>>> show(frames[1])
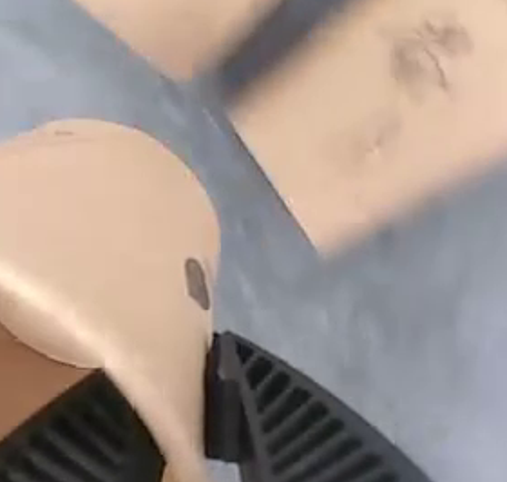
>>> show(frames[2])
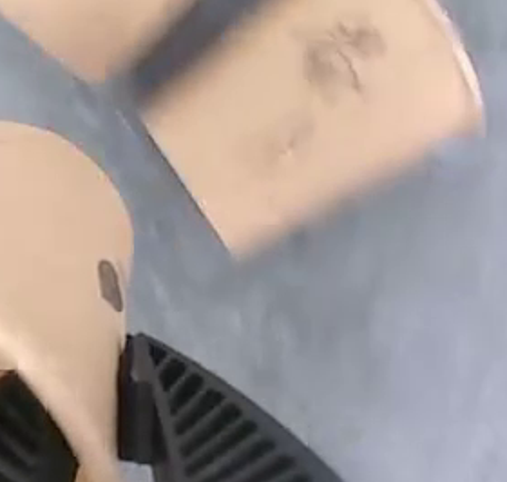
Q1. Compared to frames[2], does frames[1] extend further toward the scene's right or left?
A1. Left.

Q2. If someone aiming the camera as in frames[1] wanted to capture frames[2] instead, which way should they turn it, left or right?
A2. Right.

